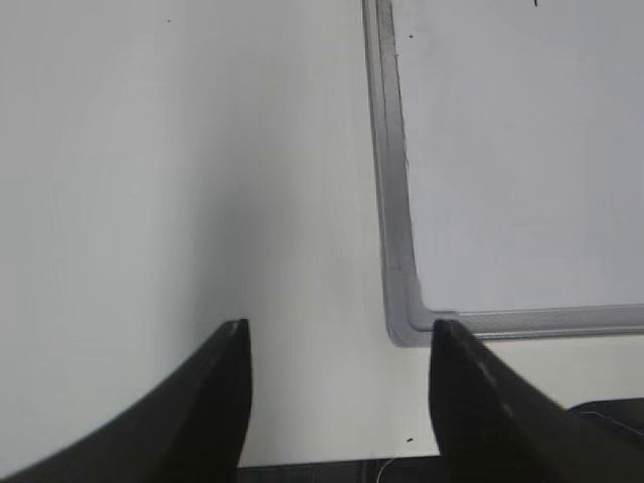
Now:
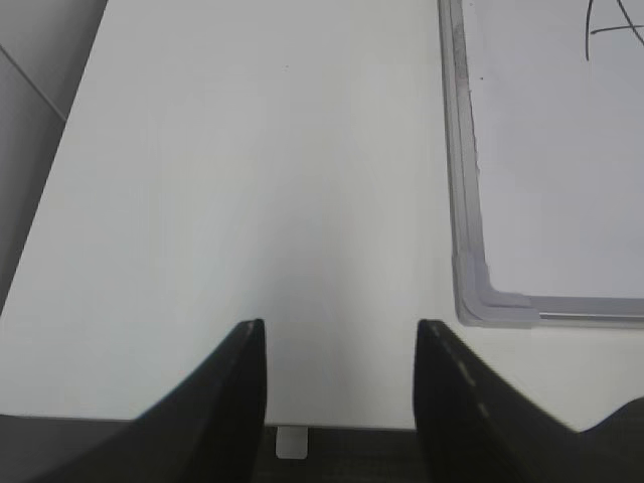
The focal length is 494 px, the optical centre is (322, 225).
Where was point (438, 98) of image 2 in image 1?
[359, 66]
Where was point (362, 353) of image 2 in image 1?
[287, 394]
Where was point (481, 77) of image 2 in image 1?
[410, 37]
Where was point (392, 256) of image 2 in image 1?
[315, 275]
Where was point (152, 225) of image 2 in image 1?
[25, 255]
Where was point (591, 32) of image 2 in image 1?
out of view
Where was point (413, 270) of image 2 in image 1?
[338, 291]
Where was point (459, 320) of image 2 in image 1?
[390, 347]
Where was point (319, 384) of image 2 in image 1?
hidden
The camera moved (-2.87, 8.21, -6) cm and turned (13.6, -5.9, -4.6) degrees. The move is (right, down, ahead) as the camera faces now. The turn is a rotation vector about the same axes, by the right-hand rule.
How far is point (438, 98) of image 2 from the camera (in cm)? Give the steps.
Same point in image 1: (359, 66)
Lens distortion: small
Corrected for the turn = (359, 66) rotated by (-13.6, 5.9, 4.6) degrees = (416, 192)
Parallax in y = 192 - 98 = 94 px
Pixels from centre = 192 - 225 = -33 px
Depth = (focal length * move down - pixels from centre * move ahead) / parallax = (494 * 8.21 - (-33) * (-6)) / 94 = (4055.74 - 198) / 94 = 3857.74 / 94 = 41.0 cm
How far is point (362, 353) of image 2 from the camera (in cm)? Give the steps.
Same point in image 1: (287, 394)
Lens distortion: small
Corrected for the turn = (287, 394) rotated by (-13.6, 5.9, 4.6) degrees = (317, 537)
Parallax in y = 537 - 353 = 184 px
Pixels from centre = 537 - 225 = 312 px
Depth = (focal length * move down - pixels from centre * move ahead) / parallax = (494 * 8.21 - 312 * (-6)) / 184 = (4055.74 - (-1872)) / 184 = 5927.74 / 184 = 32.2 cm
